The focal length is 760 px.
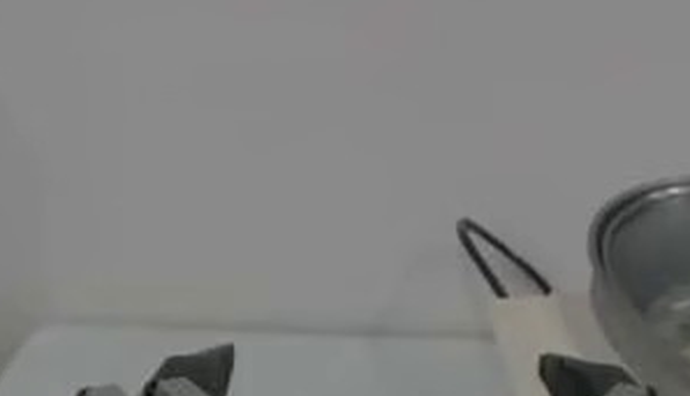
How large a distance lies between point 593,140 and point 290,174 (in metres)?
0.237

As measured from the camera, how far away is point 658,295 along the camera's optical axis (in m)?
0.369

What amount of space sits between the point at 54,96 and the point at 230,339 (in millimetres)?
232

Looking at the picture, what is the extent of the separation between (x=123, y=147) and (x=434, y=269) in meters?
0.263

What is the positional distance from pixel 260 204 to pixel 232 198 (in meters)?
0.022

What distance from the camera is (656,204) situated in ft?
1.185

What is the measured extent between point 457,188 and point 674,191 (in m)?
0.239

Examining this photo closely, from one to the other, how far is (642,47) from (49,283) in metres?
0.495

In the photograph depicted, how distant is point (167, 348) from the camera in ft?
1.960

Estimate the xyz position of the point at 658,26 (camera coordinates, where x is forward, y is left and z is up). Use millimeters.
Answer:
(559, -233, 127)

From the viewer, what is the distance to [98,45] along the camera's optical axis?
1.800 ft

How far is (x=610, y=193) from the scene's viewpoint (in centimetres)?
60.8

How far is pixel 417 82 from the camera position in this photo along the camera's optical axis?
0.567 m

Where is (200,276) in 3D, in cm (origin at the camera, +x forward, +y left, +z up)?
(61.5, 11.6, -6.3)

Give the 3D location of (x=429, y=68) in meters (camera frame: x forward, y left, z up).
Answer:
(0.563, -0.063, 0.096)

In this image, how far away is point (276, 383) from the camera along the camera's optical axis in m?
0.569

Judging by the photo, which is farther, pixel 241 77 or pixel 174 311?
pixel 174 311

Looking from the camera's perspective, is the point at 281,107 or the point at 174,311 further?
the point at 174,311

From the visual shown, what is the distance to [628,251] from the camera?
0.342m

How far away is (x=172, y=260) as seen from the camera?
609 mm
